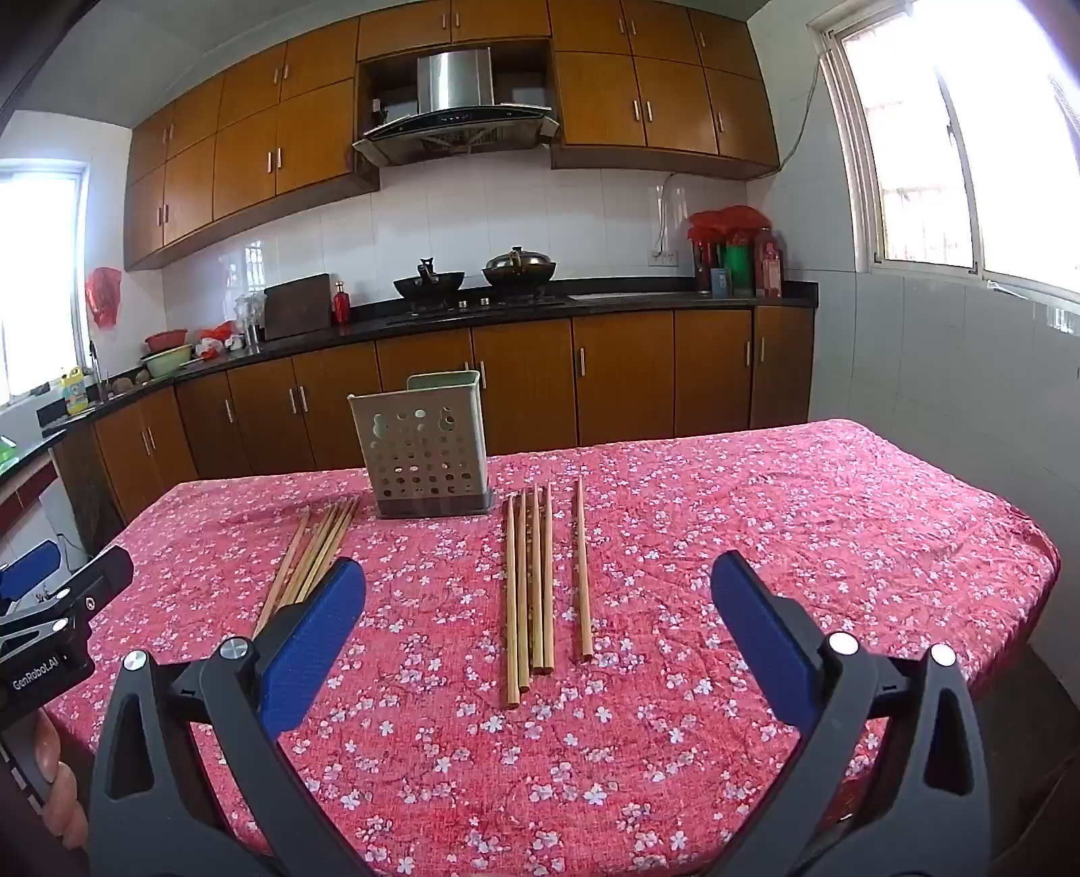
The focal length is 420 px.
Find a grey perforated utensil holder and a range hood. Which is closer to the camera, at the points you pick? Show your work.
Grey perforated utensil holder: pixel (422, 436), depth ~ 40.2 cm
Range hood: pixel (459, 117), depth ~ 129.8 cm
Depths: 40.2 < 129.8
Closer: grey perforated utensil holder
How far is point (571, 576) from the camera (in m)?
0.33
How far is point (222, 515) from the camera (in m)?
0.43
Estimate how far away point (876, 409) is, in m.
1.26
